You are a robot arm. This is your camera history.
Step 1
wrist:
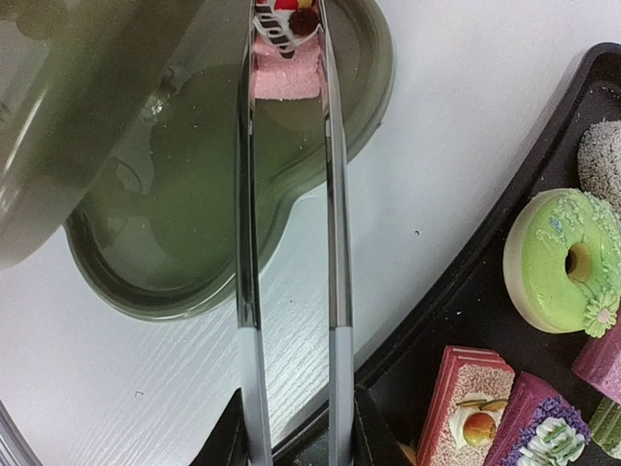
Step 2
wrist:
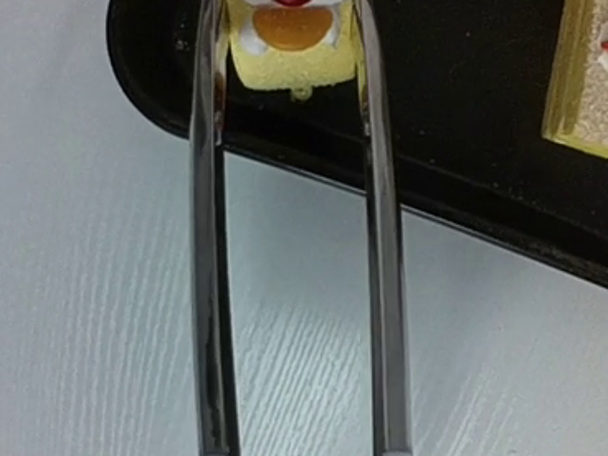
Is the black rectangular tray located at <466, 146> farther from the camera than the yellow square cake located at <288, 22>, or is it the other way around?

black rectangular tray

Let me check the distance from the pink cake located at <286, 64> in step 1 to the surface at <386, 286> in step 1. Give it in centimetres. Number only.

11.1

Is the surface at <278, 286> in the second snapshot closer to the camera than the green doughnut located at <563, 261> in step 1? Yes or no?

No.

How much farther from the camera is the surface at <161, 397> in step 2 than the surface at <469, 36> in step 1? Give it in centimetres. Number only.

5.0

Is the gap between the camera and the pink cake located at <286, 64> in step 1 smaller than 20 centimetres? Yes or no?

Yes.

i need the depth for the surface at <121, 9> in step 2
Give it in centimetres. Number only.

16.4

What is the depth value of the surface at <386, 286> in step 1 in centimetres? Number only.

15.9

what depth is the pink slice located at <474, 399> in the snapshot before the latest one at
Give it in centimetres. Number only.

11.2

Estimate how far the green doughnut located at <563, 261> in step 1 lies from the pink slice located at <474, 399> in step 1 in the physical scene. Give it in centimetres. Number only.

6.9

